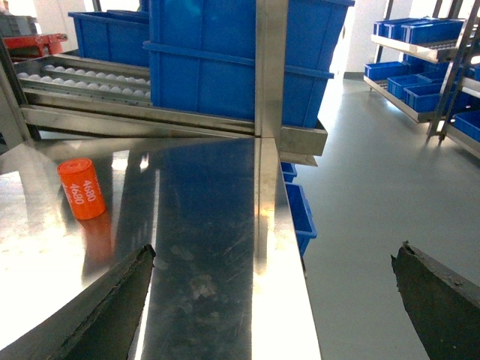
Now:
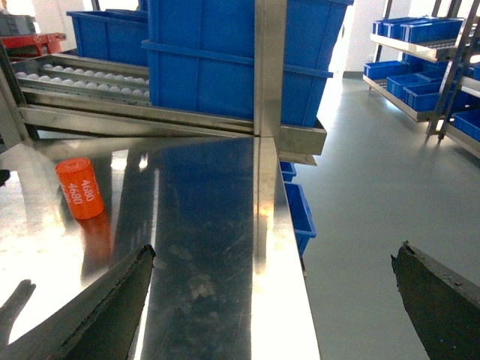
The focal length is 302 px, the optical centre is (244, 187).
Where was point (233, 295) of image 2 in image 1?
[234, 296]
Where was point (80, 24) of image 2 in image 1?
[82, 25]
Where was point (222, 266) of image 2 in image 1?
[223, 266]
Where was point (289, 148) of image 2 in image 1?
[290, 149]
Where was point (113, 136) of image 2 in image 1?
[114, 137]
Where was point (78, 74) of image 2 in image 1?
[79, 75]
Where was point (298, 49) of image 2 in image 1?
[299, 50]
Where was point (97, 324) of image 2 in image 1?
on the gripper
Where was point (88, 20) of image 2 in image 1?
[90, 21]
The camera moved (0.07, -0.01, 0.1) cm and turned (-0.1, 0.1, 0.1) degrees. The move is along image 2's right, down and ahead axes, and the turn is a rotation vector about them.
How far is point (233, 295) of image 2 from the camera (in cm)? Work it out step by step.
Same point in image 1: (234, 296)
Lens distortion: small
With the camera's turn undone = (234, 296) rotated by (0.1, -0.1, -0.1) degrees = (234, 295)
Parallax in x = 234 − 233 = 1 px, too small to triangulate
Estimated depth ≈ 34.1 cm
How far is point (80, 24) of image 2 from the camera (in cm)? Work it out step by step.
Same point in image 1: (82, 25)
Lens distortion: small
With the camera's turn undone = (82, 25) rotated by (0.1, -0.1, -0.1) degrees = (81, 24)
Parallax in x = 81 − 80 = 1 px, too small to triangulate
Estimated depth ≈ 111.7 cm
